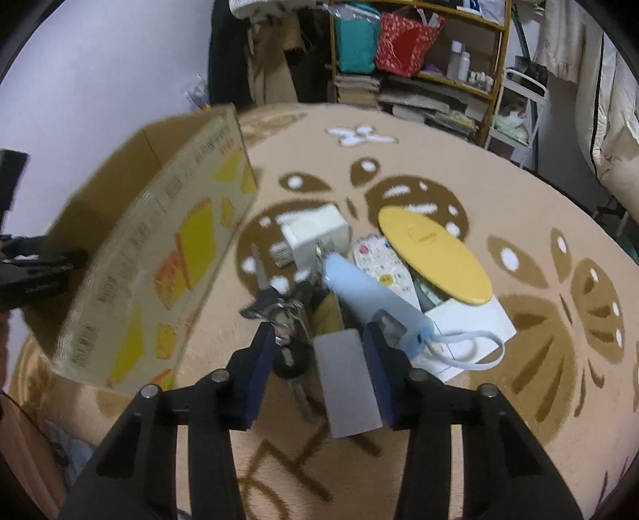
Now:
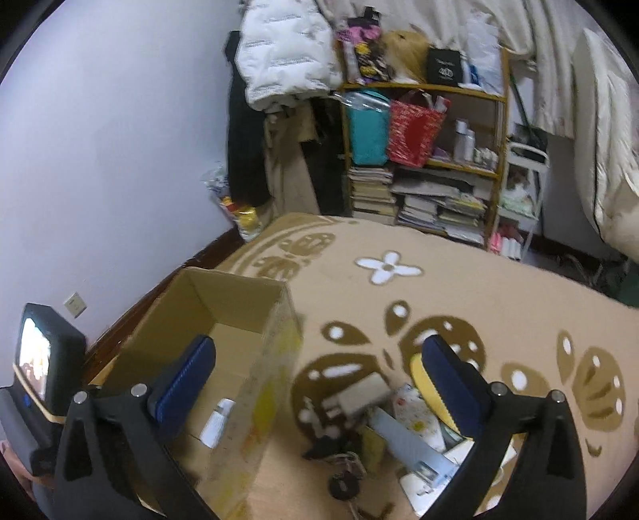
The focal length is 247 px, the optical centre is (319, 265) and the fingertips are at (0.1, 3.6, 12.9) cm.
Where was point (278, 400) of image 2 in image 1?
[221, 244]
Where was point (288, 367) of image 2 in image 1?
[235, 207]
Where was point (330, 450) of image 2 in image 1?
[271, 301]
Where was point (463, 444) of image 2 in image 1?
[441, 306]
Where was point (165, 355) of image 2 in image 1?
[111, 212]
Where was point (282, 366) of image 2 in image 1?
[226, 200]
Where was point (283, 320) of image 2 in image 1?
[229, 142]
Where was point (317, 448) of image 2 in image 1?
[258, 301]
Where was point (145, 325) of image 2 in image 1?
[95, 177]
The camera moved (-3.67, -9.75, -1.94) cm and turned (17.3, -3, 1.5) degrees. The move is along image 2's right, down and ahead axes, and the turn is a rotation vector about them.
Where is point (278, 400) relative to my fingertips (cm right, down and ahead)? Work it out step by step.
Same point in image 1: (221, 244)
Lens distortion: too large to triangulate
Depth ≈ 23.8 cm
Right of the camera ≈ -4.4 cm
Down from the camera ≈ 14.7 cm
Offset = (right, down, depth) − fingertips = (-4.4, 14.7, 23.8) − (0.1, 3.6, 12.9) = (-4.5, 11.1, 10.9) cm
Between the fingers? no
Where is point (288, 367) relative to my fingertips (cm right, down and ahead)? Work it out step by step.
Same point in image 1: (235, 207)
Lens distortion: too large to triangulate
Depth ≈ 26.1 cm
Right of the camera ≈ -3.5 cm
Down from the camera ≈ 11.4 cm
Offset = (right, down, depth) − fingertips = (-3.5, 11.4, 26.1) − (0.1, 3.6, 12.9) = (-3.6, 7.8, 13.2) cm
Between the fingers? no
